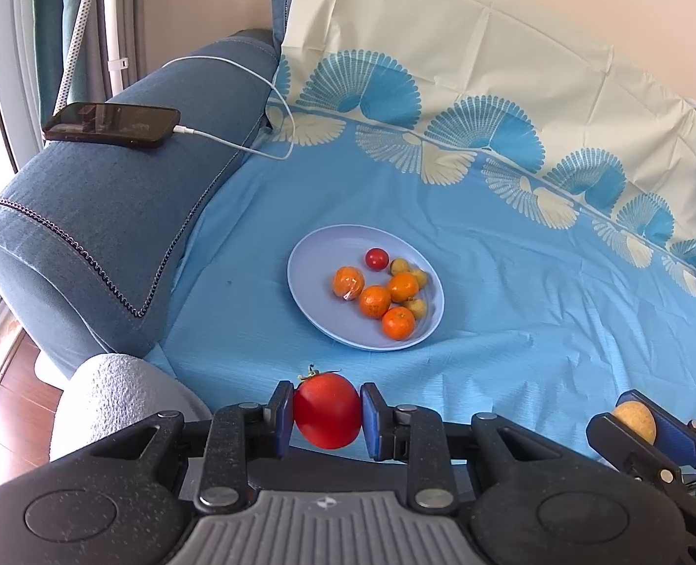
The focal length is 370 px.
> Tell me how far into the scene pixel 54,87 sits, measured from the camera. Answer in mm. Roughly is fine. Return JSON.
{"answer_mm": 591}
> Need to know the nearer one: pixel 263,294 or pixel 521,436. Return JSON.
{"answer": "pixel 521,436"}
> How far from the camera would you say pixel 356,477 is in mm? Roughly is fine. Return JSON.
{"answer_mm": 305}
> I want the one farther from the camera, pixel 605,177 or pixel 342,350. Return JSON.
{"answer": "pixel 605,177"}
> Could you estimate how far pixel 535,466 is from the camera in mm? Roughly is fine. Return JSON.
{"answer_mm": 64}
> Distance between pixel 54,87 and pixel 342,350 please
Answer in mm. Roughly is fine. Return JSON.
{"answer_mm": 944}
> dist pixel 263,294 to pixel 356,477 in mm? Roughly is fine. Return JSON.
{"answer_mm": 227}
